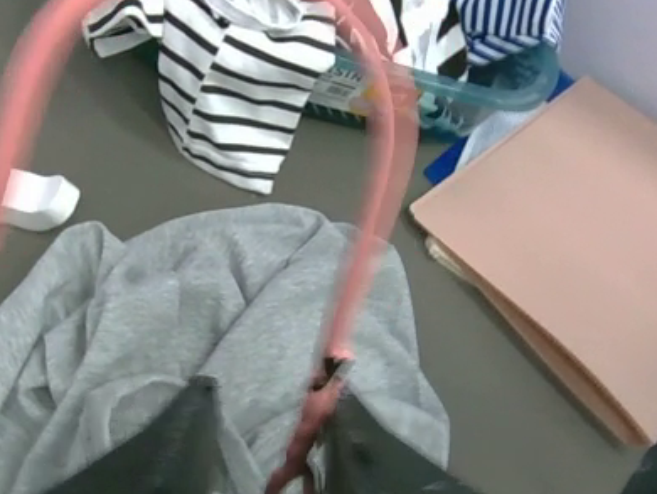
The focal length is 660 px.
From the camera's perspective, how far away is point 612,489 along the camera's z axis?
46.2cm

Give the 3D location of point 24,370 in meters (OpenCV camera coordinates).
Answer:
(-0.153, 0.061, 0.313)

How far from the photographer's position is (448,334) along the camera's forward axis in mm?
477

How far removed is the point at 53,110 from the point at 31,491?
0.264 meters

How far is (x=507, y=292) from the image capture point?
49.3 centimetres

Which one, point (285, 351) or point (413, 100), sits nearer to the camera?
point (285, 351)

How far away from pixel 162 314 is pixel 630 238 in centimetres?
41.2

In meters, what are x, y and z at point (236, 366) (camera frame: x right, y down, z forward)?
(-0.052, 0.067, 0.363)

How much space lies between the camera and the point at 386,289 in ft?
1.433

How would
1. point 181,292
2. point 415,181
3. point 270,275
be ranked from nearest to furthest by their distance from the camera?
1. point 181,292
2. point 270,275
3. point 415,181

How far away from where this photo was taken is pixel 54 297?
334mm

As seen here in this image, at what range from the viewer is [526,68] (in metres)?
0.561

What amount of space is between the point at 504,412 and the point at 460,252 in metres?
0.121

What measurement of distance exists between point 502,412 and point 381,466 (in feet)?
1.296

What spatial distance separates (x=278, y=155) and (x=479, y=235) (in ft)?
0.544

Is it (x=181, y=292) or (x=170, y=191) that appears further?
(x=170, y=191)

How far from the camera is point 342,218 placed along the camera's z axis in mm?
497

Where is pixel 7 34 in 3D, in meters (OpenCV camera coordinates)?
(-0.232, -0.154, 0.468)

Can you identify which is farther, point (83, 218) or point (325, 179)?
point (325, 179)

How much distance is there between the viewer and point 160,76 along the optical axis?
0.431 metres

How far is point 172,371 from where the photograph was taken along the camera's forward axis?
34.6 centimetres

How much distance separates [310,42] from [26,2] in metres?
0.233

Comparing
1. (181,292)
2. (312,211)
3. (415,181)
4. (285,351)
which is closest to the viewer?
(181,292)
